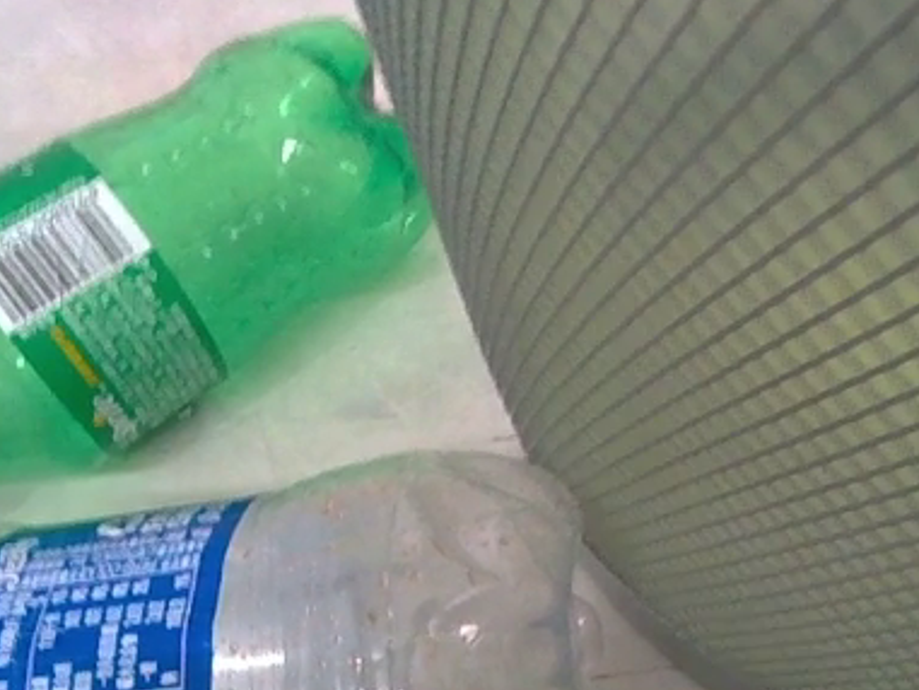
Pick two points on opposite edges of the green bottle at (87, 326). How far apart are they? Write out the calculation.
Actual size ≈ 5.8 cm
Edge pixels: (4, 173), (146, 433)
Size in the image = sqrt((146 - 4)^2 + (433 - 173)^2) = 296 px
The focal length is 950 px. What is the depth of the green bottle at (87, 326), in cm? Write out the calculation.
Depth = focal length * actual size / size in the image = 950 * 5.8 / 296 = 18.6 cm
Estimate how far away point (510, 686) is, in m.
0.119
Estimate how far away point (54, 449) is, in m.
0.189
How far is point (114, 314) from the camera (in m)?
0.182
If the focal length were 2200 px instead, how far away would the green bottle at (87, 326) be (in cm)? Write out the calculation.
Depth = focal length * actual size / size in the image = 2200 * 5.8 / 296 = 43.1 cm
